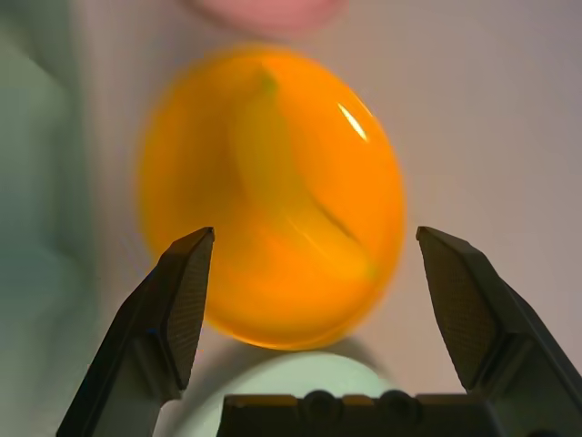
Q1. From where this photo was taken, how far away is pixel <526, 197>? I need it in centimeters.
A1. 38.9 cm

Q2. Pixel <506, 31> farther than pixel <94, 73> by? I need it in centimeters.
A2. 20.6 cm

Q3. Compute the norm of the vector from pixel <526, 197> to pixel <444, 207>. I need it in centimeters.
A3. 13.3 cm

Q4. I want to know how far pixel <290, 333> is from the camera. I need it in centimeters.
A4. 23.2 cm

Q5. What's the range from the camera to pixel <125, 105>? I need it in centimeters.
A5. 21.9 cm

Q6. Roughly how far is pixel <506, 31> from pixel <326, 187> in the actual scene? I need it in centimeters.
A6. 33.8 cm

